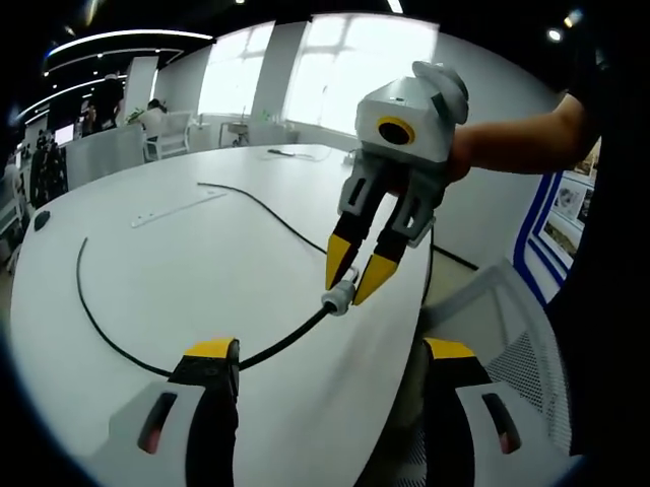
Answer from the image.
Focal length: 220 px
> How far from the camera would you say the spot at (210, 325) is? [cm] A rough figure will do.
24 cm
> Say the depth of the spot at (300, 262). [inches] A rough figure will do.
15 in
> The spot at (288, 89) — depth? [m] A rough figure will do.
2.39 m
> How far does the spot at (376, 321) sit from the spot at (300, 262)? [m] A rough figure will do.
0.17 m
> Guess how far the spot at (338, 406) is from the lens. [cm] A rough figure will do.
19 cm
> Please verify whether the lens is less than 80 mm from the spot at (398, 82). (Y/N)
N
